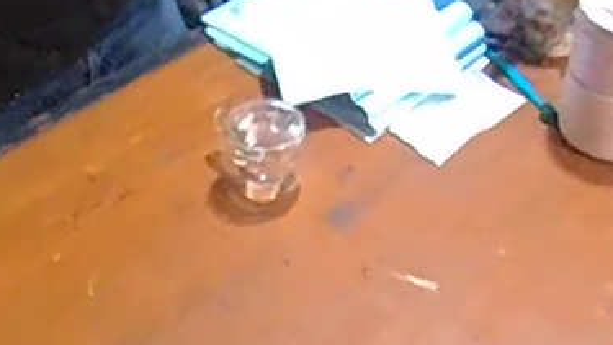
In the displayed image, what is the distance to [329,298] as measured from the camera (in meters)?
0.901

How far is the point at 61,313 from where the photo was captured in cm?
89.0

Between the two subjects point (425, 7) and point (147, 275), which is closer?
point (147, 275)

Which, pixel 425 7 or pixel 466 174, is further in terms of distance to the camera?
pixel 425 7

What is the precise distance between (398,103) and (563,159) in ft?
0.632

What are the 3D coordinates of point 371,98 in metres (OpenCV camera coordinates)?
(0.074, -0.084, 1.054)

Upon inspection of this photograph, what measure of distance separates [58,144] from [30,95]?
9.7 cm

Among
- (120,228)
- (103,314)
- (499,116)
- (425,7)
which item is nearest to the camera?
(103,314)

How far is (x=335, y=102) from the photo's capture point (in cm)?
106.2

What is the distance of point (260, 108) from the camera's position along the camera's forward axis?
3.245 ft

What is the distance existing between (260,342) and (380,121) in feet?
1.057

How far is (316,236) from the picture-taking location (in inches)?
38.06

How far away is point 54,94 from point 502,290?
601 mm

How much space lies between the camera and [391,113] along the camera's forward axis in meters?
1.067

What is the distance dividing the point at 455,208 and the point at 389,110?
14.9cm

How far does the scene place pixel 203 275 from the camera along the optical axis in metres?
0.918

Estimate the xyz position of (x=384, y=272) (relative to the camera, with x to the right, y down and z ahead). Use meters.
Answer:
(0.077, 0.099, 0.926)

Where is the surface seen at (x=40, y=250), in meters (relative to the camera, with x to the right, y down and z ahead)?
(-0.279, 0.082, 0.956)

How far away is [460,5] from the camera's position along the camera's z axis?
1163 millimetres

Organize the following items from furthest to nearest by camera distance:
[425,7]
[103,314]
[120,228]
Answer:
[425,7] → [120,228] → [103,314]

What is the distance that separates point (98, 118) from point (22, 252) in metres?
0.228

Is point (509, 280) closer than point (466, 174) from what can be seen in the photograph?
Yes

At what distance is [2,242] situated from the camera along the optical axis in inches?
38.20
